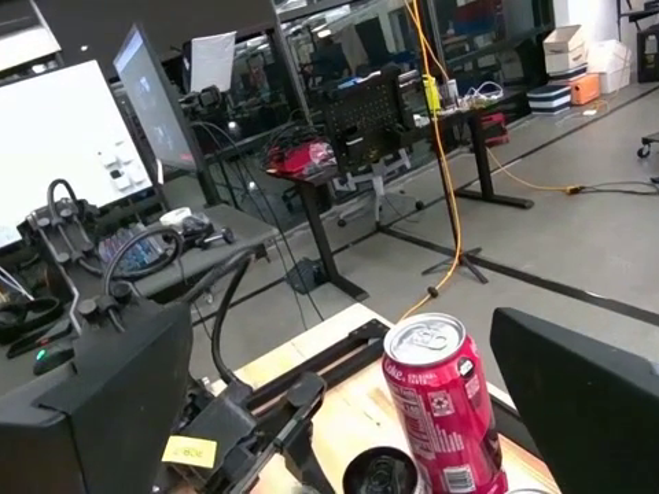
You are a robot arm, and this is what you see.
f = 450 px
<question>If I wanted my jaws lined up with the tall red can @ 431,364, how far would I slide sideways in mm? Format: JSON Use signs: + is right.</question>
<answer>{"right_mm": 64}</answer>
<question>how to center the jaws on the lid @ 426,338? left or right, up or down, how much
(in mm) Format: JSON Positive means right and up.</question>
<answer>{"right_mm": 66, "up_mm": -106}</answer>
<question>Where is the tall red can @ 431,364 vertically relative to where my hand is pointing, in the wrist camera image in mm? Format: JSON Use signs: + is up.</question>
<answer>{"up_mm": -109}</answer>
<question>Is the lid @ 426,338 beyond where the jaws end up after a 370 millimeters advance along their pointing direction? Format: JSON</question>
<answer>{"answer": false}</answer>
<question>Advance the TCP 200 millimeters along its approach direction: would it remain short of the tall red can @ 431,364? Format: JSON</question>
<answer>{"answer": false}</answer>
